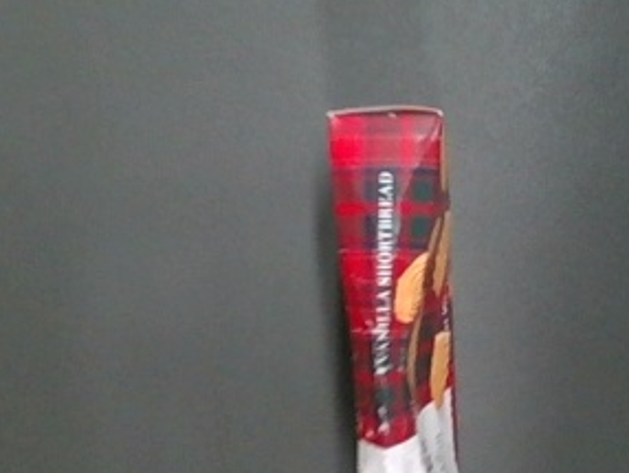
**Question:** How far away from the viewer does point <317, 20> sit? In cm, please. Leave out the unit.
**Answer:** 41.1

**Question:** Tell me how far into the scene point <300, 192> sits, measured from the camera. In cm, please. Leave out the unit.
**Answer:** 41.4

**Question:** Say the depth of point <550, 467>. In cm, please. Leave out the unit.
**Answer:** 40.4

